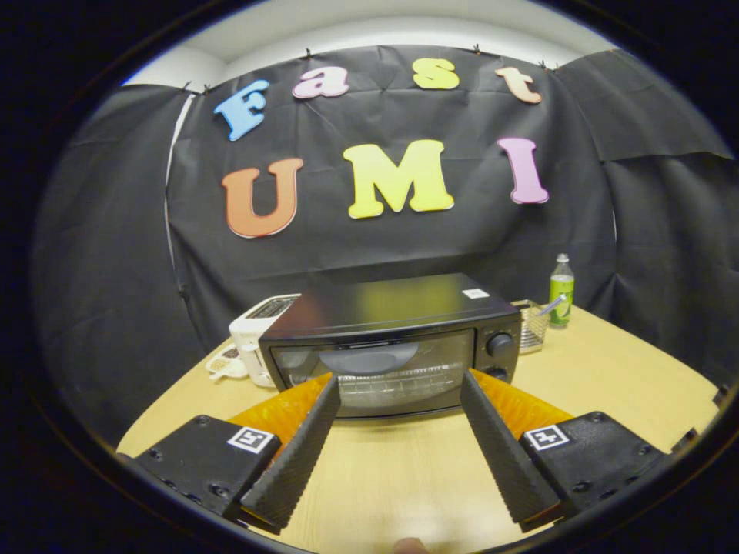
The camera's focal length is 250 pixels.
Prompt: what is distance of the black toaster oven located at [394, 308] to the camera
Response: 315 millimeters

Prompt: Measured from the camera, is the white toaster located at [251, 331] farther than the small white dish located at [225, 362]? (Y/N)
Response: N

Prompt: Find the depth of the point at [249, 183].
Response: 767 millimeters

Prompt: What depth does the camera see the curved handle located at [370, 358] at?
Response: 243 millimeters

